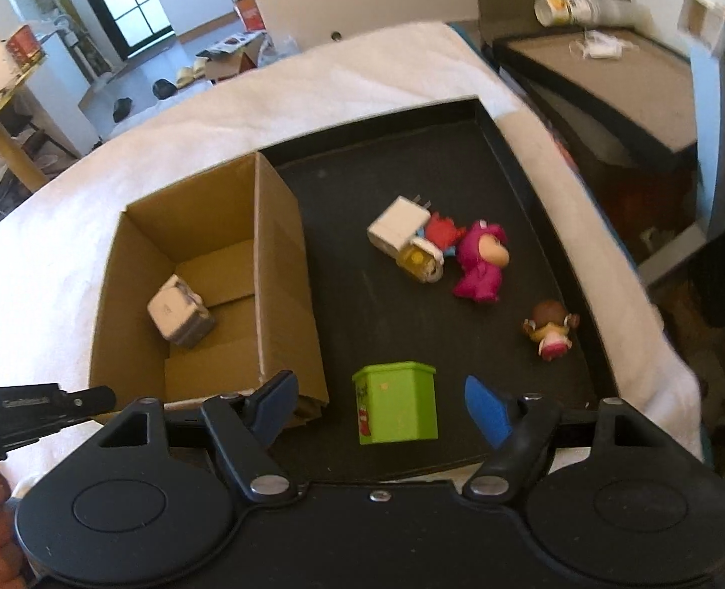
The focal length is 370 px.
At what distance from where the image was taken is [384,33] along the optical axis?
1.723 feet

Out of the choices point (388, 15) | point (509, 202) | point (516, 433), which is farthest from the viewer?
point (388, 15)

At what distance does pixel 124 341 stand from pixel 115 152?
0.509m

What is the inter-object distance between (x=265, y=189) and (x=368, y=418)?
17.7 cm

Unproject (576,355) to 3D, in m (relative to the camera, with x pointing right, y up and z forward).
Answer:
(0.162, -0.047, 0.248)

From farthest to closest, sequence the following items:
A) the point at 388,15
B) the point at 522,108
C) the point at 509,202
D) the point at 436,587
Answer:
the point at 388,15 > the point at 522,108 > the point at 509,202 > the point at 436,587

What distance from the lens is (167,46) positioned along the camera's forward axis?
6.927 feet

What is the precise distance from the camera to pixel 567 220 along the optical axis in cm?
29.2

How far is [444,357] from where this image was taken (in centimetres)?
27.1

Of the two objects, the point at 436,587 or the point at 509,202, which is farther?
the point at 509,202

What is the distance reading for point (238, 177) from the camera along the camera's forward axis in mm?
289

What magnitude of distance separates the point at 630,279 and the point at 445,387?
0.186 m

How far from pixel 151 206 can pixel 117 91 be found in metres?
2.611

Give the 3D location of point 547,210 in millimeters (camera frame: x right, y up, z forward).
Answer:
(166, 76, 300)

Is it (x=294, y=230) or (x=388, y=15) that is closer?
(x=294, y=230)

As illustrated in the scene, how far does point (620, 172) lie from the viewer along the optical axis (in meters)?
0.355

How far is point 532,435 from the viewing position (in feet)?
0.228

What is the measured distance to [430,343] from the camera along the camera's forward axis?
27.8 centimetres

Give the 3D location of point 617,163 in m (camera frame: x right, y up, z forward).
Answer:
(0.301, 0.157, 0.346)

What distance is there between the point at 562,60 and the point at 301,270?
0.541 m

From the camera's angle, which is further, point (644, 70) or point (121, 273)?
point (644, 70)

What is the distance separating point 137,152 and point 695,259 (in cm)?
97.5

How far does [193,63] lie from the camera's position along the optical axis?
64.17 inches
